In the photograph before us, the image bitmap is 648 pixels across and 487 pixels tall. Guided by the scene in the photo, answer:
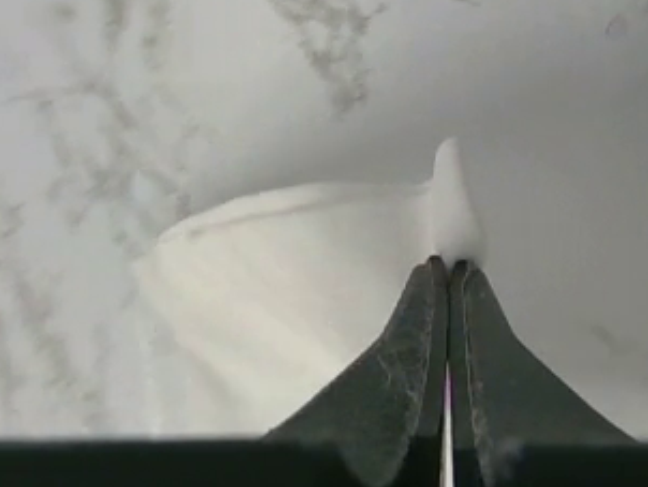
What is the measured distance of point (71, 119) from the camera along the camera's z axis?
0.310 meters

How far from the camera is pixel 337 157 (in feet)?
0.887

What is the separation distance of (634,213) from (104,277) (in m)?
0.184

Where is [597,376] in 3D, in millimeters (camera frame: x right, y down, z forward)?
(81, 40, 245)

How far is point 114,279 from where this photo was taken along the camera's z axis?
0.311 m

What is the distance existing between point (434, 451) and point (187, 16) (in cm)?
23.7

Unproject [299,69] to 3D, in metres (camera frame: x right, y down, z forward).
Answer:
(-0.008, -0.056, 0.272)

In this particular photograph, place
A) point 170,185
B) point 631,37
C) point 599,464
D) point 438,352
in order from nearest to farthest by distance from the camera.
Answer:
point 599,464 < point 438,352 < point 631,37 < point 170,185

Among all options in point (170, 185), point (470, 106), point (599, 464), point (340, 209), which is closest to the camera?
point (599, 464)

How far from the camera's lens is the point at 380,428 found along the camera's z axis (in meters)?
0.082

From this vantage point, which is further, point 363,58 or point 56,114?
point 56,114

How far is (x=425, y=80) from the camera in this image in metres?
0.255

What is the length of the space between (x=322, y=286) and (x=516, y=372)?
183 mm

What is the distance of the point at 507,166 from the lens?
248 mm

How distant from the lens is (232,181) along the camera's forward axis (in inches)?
11.29

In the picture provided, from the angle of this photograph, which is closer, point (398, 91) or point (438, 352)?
point (438, 352)

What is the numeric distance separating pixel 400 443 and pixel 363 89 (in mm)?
199

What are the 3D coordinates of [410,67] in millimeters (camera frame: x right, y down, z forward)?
(27, -55, 257)

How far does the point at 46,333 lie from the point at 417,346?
0.248 m

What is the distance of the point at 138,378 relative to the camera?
12.28 inches

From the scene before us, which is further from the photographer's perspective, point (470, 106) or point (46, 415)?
point (46, 415)

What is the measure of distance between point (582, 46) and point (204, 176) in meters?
0.132

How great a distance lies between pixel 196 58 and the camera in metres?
0.287
